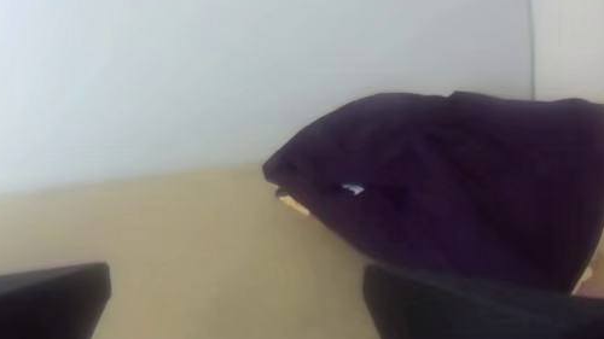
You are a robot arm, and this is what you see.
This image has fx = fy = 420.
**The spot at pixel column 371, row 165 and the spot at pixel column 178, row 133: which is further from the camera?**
the spot at pixel column 178, row 133

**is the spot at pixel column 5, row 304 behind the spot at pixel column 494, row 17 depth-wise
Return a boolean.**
false

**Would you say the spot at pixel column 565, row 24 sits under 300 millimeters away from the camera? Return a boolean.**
false

